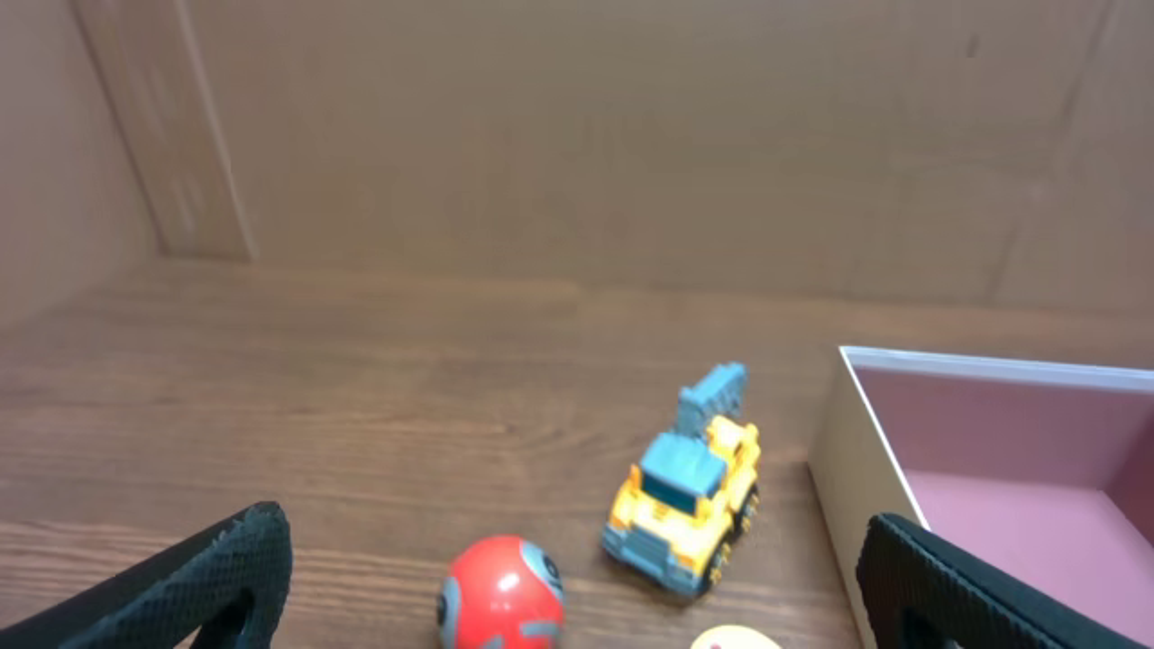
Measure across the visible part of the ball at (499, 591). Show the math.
True size ≈ 5.3 cm
Opposite edges: (442, 591), (563, 591)
Size in the image = 563 − 442 = 121 px
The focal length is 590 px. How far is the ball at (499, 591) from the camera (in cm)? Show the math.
Distance from the camera = focal length × true size ÷ size in the image = 590 × 5.3 ÷ 121 = 25.8 cm
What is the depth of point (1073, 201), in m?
0.558
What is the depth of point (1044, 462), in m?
0.376
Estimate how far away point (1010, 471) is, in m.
0.384
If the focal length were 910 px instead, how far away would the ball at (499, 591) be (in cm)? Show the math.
Distance from the camera = focal length × true size ÷ size in the image = 910 × 5.3 ÷ 121 = 39.9 cm
